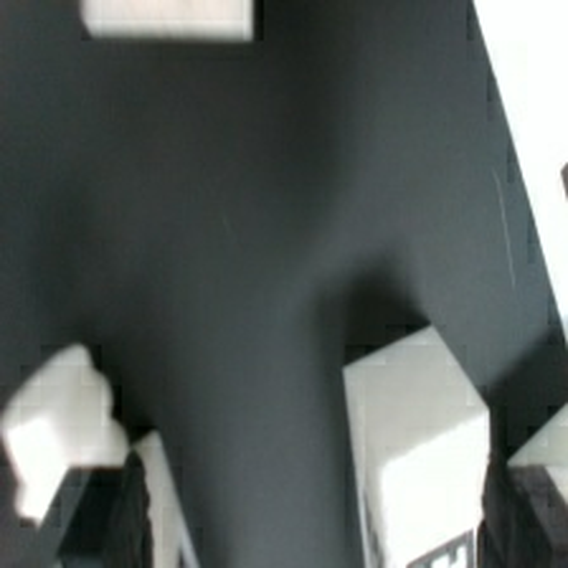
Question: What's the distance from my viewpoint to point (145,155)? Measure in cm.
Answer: 11cm

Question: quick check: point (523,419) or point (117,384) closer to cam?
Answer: Point (117,384)

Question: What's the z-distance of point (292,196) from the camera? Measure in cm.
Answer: 12cm

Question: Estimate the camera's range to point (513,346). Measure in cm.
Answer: 14cm

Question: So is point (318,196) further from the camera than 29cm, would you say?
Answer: Nope

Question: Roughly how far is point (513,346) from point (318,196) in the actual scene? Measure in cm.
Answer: 8cm

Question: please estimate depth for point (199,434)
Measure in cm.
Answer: 13cm

